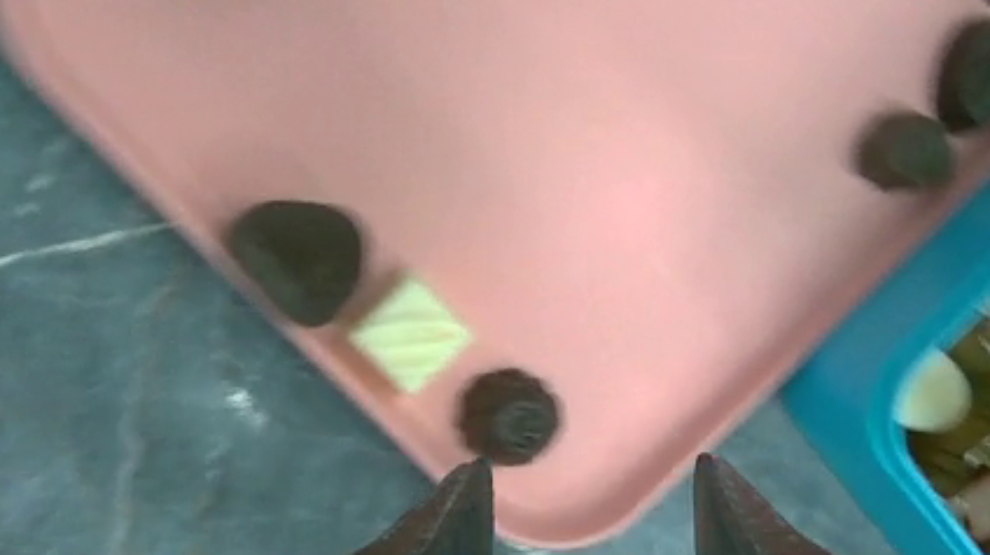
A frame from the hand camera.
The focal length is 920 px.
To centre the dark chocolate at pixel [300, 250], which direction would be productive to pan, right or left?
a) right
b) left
b
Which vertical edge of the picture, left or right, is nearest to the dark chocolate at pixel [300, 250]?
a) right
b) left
b
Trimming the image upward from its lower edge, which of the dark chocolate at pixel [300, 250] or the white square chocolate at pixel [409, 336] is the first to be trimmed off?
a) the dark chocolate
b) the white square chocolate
b
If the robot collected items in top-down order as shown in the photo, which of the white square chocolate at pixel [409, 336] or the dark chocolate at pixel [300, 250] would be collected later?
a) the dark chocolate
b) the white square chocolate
b
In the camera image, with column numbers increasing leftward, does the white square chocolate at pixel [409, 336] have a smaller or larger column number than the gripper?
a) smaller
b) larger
b
